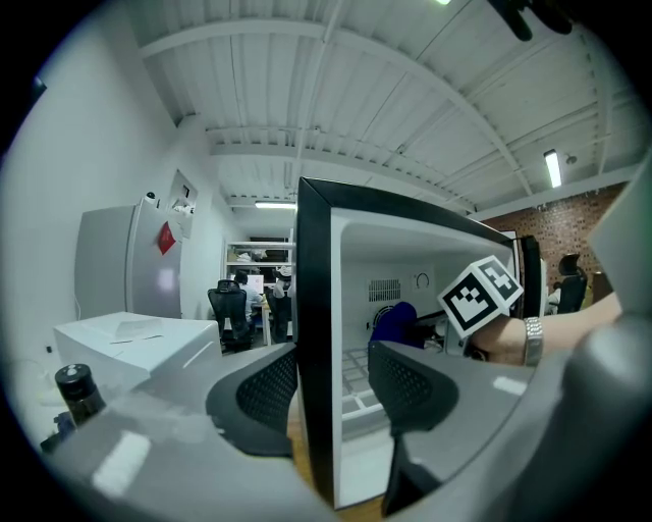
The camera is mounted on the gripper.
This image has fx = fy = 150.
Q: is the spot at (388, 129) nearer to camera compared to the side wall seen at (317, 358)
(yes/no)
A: no
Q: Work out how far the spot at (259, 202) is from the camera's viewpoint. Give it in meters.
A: About 2.615 m from the camera.
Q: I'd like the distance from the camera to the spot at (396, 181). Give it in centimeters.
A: I'd say 254.0 cm.
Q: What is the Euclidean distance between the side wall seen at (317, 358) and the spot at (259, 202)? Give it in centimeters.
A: 311.9 cm or so.
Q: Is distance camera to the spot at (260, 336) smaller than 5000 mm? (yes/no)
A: yes
